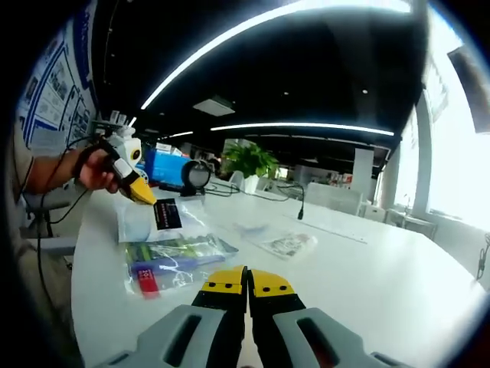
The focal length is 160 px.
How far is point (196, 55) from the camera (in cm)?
179.0
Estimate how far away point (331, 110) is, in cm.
302.6
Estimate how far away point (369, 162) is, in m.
4.25
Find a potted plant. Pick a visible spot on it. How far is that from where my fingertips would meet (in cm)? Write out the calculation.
Where the fingertips would meet: pixel (268, 255), depth ≈ 12.8 cm
Potted plant: pixel (250, 160), depth ≈ 95.8 cm
Forward = object depth − fingertip depth = 95.8 − 12.8 = 83.0 cm
Right of the fingertips ≈ -3.5 cm
Down from the fingertips ≈ -22.5 cm
Total distance = √(forward² + right² + down²) = √(83.0² + (-3.5)² + (-22.5)²) = 86.1 cm
